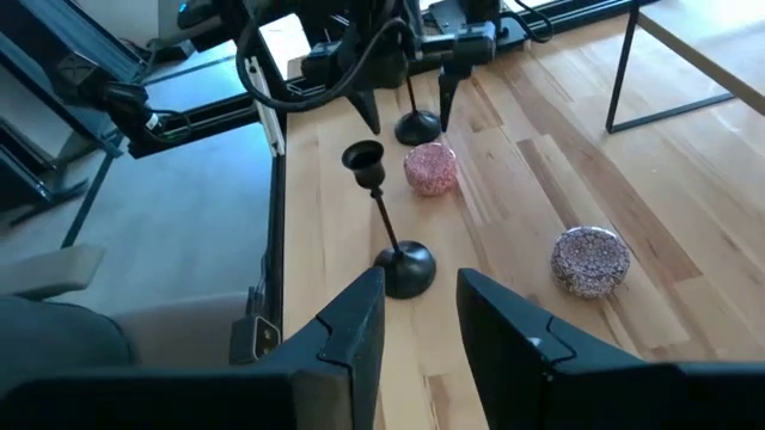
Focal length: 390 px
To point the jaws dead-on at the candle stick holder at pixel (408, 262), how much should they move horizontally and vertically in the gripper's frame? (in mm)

Shift 8 millimetres to the right and 130 millimetres down.

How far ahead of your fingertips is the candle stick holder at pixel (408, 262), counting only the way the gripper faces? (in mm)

260 millimetres more.

